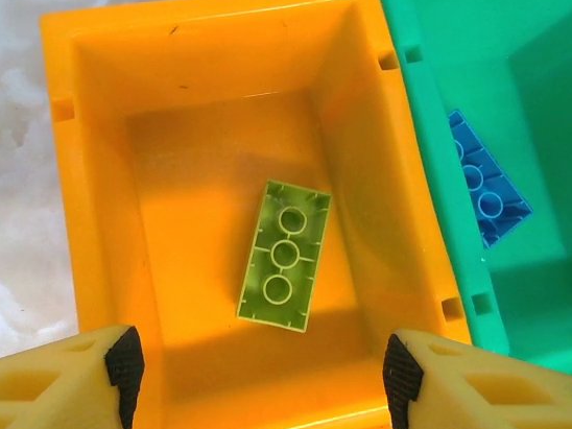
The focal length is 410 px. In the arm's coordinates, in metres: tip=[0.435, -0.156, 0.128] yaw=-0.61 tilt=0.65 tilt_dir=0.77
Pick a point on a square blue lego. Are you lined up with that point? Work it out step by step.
Square blue lego: pixel (501, 209)
Where the gripper would land if lowered straight down: (233, 311)
Offset right in the picture ≈ 0.129 m
Offset up in the picture ≈ 0.048 m
Picture right, in the arm's axes = (cos(yaw), sin(yaw)) = (cos(-0.61), sin(-0.61)) = (0.820, -0.573)
Picture up, in the arm's axes = (-sin(yaw), cos(yaw)) = (0.573, 0.820)
Move = offset right × picture right + offset up × picture up = 0.129 × (0.820, -0.573) + 0.048 × (0.573, 0.820) = (0.133, -0.035) m
Target = tip + move = (0.435, -0.156) + (0.133, -0.035) = (0.568, -0.191) m
Length of the move = √(0.133² + (-0.035)²) = 0.138 m
Lined up (within 0.02 m)? 0.138 ≥ 0.02, so no
